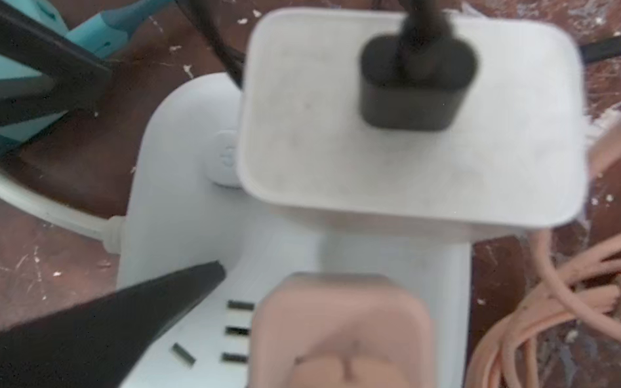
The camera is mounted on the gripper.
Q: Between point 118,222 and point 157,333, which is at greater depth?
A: point 118,222
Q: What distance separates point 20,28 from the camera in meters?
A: 0.105
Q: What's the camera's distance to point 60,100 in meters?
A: 0.131
